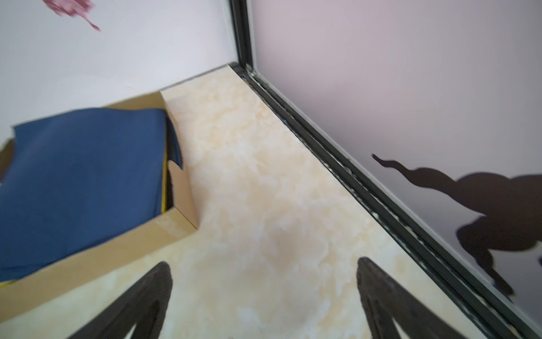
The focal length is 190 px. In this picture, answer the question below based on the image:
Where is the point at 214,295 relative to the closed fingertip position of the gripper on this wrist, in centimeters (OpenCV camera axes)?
(-5.0, 7.1, 9.2)

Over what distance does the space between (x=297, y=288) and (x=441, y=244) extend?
198 millimetres

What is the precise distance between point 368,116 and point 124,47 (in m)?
0.470

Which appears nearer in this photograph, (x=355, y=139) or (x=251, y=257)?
(x=251, y=257)

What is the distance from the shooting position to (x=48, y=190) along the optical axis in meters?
0.195

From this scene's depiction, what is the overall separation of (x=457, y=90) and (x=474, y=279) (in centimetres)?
18.3

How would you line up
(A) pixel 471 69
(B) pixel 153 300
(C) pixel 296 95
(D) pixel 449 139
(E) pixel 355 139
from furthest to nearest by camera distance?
(C) pixel 296 95 → (E) pixel 355 139 → (D) pixel 449 139 → (A) pixel 471 69 → (B) pixel 153 300

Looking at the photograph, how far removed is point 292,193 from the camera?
246 mm

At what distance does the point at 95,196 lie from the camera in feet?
0.638

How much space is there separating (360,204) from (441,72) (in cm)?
14.6

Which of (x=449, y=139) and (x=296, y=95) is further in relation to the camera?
(x=296, y=95)

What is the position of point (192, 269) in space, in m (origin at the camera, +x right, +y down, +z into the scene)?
(-0.076, 0.106, 0.202)

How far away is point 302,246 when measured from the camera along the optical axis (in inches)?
8.18

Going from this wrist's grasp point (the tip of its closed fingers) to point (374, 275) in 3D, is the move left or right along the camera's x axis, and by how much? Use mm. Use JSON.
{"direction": "right", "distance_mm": 47}

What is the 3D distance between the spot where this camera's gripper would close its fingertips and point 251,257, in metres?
0.119

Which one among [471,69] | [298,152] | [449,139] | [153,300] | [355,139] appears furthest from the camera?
[355,139]

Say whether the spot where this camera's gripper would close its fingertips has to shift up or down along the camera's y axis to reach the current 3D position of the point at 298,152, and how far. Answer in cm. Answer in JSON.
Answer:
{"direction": "up", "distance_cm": 6.5}

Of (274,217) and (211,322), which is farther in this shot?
(274,217)

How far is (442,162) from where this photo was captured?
215 millimetres

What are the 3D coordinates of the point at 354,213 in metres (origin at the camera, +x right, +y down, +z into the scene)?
(0.106, 0.055, 0.224)

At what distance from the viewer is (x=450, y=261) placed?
215 millimetres

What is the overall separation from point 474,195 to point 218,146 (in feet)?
1.044

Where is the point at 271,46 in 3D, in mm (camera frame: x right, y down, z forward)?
(15, -235, 409)

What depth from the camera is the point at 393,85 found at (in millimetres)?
224

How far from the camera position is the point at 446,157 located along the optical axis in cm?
20.9

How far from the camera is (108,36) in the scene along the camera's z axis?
1.179ft

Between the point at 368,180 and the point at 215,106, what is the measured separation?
0.293 m
